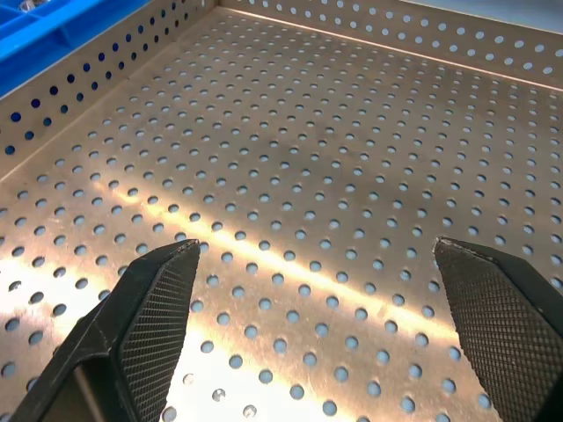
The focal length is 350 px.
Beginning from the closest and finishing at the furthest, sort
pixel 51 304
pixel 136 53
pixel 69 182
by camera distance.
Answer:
pixel 51 304 < pixel 69 182 < pixel 136 53

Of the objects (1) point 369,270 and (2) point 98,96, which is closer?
(1) point 369,270

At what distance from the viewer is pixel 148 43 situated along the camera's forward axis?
1.151ft

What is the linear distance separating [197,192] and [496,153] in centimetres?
25.0

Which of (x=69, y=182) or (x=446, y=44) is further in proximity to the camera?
(x=446, y=44)

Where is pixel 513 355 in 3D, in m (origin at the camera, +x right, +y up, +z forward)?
(0.047, -0.029, 0.068)

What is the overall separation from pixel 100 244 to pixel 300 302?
138mm

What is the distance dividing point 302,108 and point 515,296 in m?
0.273

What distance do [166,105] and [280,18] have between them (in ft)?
0.631

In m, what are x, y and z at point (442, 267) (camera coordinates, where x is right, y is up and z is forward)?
(0.047, -0.016, 0.099)

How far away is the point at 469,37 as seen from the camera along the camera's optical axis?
354 mm

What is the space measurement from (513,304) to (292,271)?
15.9cm

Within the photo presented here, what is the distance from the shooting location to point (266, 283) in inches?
8.56

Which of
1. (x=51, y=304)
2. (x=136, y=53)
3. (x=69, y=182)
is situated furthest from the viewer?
(x=136, y=53)

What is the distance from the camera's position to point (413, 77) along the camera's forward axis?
0.352m

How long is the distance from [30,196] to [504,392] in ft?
0.964

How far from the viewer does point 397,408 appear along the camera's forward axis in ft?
0.587

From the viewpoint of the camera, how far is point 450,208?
0.840ft

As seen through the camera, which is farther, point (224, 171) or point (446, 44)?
point (446, 44)

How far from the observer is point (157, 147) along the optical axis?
285 mm

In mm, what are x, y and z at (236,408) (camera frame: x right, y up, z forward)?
(-21, -103, 179)

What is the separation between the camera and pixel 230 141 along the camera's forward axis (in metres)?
0.291

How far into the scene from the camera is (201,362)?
7.54 inches
